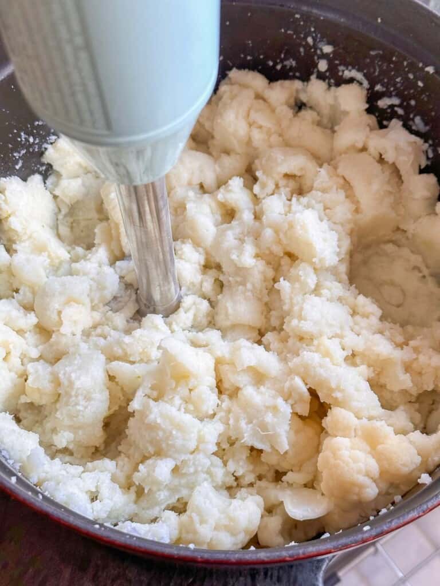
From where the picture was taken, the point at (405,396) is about 28.9 in away.
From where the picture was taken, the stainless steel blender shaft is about 27.1 in away.
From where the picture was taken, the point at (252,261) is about 30.0 in away.
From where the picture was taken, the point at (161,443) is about 26.8 in away.
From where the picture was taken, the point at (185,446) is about 26.7 in away.
